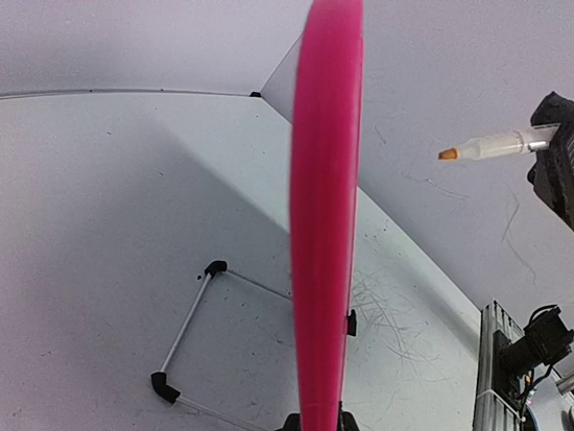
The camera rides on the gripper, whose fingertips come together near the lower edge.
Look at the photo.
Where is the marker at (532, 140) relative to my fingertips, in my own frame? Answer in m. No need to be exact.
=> Right 0.08 m, up 0.07 m, forward 0.06 m.
